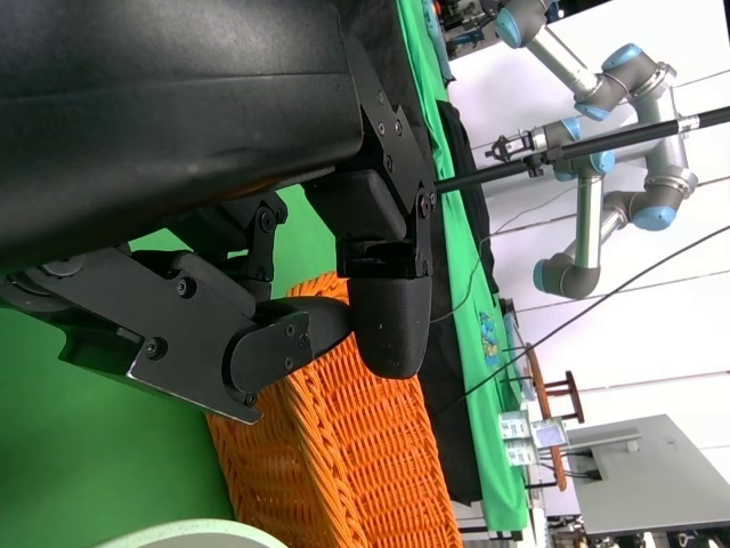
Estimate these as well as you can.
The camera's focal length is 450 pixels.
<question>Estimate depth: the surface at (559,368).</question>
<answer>Estimated at 75 in.</answer>
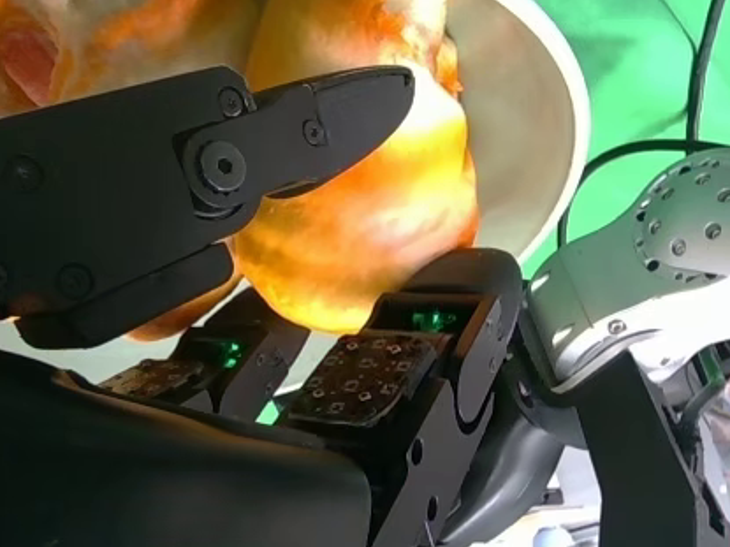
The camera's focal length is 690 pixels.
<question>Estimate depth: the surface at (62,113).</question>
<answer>Estimated at 3 in.</answer>
